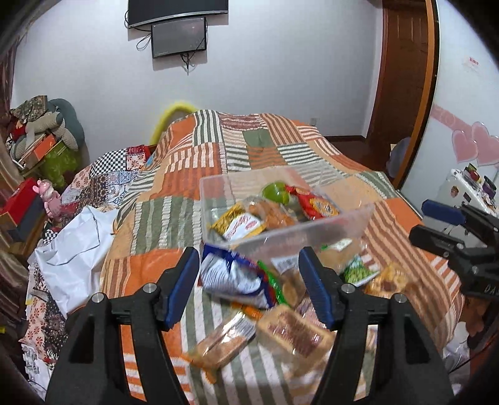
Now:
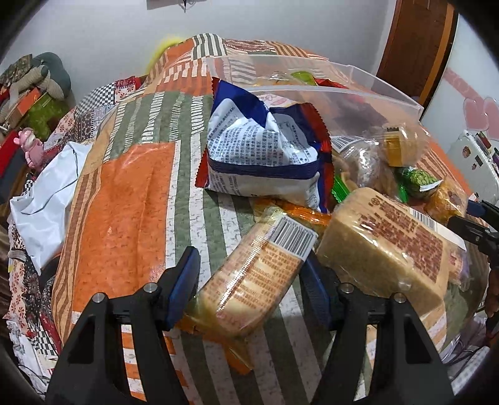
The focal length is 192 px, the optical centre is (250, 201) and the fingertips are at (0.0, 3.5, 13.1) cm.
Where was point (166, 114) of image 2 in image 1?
[174, 225]
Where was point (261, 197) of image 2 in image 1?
[232, 301]
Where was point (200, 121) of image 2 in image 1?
[199, 233]
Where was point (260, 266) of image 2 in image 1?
[225, 338]
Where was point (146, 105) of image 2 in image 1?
[158, 210]
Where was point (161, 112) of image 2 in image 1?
[170, 222]
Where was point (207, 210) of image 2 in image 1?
[204, 302]
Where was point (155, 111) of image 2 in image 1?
[166, 218]
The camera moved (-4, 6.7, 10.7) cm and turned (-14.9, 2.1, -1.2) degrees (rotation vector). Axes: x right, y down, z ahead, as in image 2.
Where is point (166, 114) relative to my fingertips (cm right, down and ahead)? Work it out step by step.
Same point in image 1: (174, 225)
Lens distortion: too large to triangulate
Depth by eye ≈ 21.8 cm
Right of the camera ≈ -11.1 cm
Down from the camera ≈ -11.5 cm
Offset = (right, down, depth) - fingertips = (-11.1, -11.5, 21.8) - (0.0, 3.5, 13.1) = (-11.1, -15.0, 8.7) cm
Between the fingers? no
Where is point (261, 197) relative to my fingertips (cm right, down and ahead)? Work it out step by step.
Same point in image 1: (232, 301)
Lens distortion: too large to triangulate
Depth by eye ≈ 13.9 cm
Right of the camera = (x - centre x) × depth / focal length = (261 - 250) × 13.9 / 192 = 0.8 cm
Down from the camera = (y - centre y) × depth / focal length = (197 - 201) × 13.9 / 192 = -0.3 cm
Offset = (right, down, depth) - fingertips = (0.8, -0.3, 13.9) - (0.0, 3.5, 13.1) = (0.8, -3.8, 0.8) cm
Between the fingers? no
